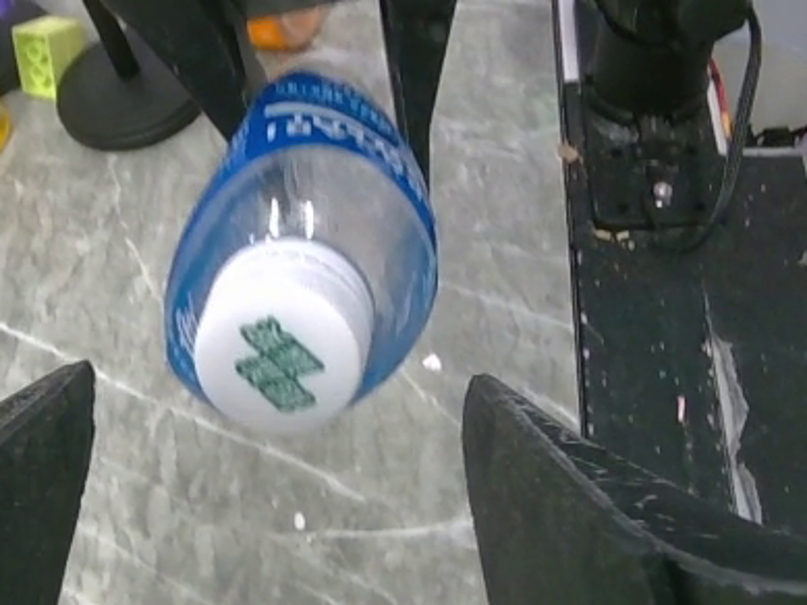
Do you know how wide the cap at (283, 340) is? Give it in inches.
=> 1.1 inches
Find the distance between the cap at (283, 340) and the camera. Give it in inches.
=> 5.3 inches
